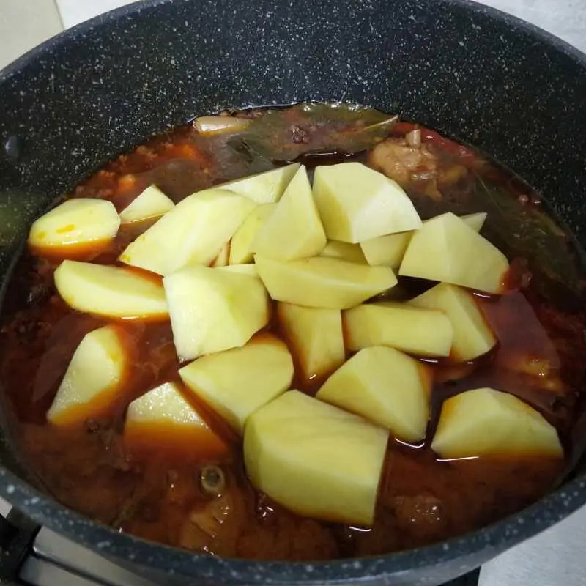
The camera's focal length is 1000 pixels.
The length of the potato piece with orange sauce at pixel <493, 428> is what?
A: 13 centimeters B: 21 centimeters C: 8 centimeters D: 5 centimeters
D
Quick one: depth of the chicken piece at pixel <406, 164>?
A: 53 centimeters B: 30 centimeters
A
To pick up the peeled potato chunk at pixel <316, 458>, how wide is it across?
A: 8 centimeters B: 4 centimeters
B
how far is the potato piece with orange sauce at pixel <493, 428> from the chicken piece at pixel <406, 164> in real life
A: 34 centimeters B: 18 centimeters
B
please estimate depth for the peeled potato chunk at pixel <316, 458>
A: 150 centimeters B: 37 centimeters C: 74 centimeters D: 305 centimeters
B
